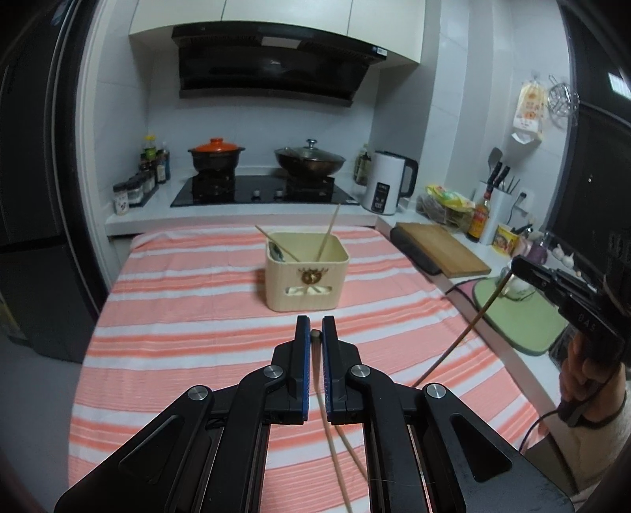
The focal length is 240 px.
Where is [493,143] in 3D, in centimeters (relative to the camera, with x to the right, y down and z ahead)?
(82.3, -53.2, 78.4)

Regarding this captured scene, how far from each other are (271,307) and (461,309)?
47.4 centimetres

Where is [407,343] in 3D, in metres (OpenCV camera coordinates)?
(0.198, 0.172, 0.464)

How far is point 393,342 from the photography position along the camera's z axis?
1.519 ft

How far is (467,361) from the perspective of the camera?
1.379 ft

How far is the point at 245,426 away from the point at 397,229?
33.02 inches

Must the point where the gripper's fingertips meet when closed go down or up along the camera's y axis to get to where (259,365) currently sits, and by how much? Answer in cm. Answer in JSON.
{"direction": "down", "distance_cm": 14.4}

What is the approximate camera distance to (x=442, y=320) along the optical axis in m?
0.527

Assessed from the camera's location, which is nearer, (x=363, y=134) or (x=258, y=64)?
(x=258, y=64)

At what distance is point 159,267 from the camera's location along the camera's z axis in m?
0.557

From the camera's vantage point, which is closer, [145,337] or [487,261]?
[145,337]

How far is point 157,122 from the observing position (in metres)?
0.924

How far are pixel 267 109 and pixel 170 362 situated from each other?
1.220 metres

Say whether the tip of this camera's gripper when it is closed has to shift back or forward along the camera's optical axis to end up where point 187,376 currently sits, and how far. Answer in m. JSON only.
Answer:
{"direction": "forward", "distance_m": 0.205}

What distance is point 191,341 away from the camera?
0.396 m

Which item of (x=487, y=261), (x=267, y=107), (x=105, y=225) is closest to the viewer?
(x=105, y=225)

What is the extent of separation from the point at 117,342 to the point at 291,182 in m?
0.950

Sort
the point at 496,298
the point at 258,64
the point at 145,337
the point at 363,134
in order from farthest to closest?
the point at 363,134 > the point at 258,64 > the point at 496,298 > the point at 145,337

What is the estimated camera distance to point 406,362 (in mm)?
421

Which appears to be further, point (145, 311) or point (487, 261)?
point (487, 261)

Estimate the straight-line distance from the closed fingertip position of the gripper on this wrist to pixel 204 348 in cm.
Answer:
34.8

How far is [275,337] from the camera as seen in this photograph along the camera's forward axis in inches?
17.47

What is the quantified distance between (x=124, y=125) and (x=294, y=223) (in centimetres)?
84.4

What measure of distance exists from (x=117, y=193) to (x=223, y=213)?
1.372 ft

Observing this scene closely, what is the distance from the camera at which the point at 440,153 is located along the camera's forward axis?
0.944m

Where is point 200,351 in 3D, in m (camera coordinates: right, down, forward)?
(-0.202, 0.162, 0.384)

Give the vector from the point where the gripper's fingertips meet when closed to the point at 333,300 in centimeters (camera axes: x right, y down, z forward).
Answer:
(4.4, 5.1, 38.8)
